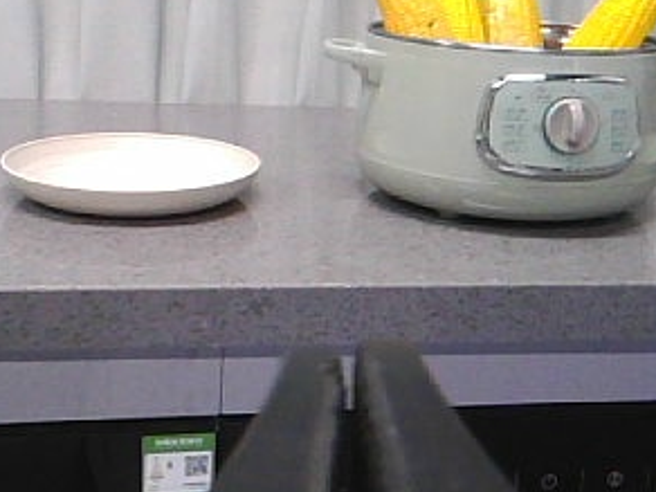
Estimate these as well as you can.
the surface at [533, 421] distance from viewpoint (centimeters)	74.9
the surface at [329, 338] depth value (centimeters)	69.5
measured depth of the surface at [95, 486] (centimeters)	70.7
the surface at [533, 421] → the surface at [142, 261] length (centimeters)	27.6
